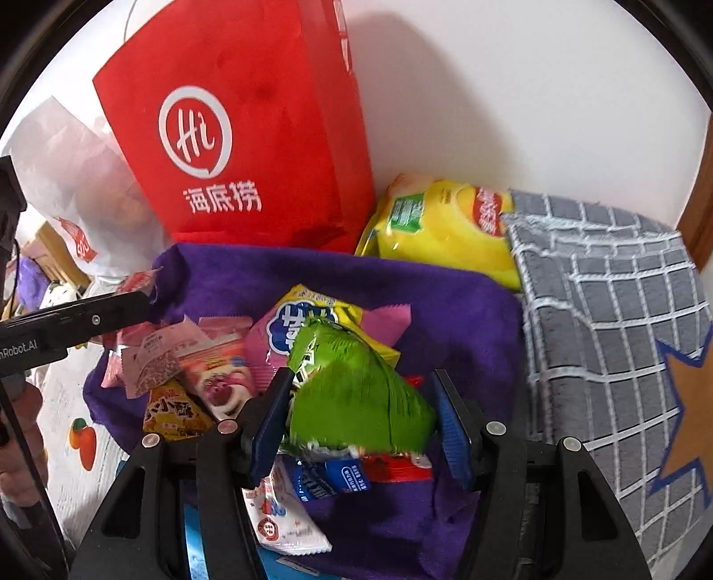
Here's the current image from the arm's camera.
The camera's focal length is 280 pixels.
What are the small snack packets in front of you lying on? They are lying on a purple cloth.
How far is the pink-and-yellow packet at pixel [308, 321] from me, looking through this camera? 12.7 centimeters
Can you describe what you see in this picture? A black gripper is at a green packet above a pile of colorful snack packets on purple cloth, with a red paper bag, a yellow bag and a gray checked cloth around them.
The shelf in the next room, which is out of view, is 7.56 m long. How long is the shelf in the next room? The shelf in the next room is 7.56 m long.
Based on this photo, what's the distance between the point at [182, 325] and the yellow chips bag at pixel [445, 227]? 22.5 centimeters
